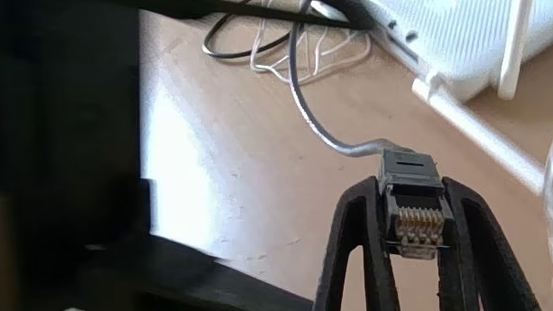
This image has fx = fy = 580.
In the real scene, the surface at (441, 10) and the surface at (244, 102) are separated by 20.4cm, point to point.
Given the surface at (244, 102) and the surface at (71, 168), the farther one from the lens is the surface at (244, 102).
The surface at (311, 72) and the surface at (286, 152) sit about 9.9cm from each other.
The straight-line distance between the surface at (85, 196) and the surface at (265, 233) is 30.7cm.
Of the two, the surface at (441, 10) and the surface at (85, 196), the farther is the surface at (441, 10).
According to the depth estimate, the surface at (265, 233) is 46.5cm from the camera.
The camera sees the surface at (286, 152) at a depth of 51.2cm.
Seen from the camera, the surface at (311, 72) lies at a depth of 57.0cm.
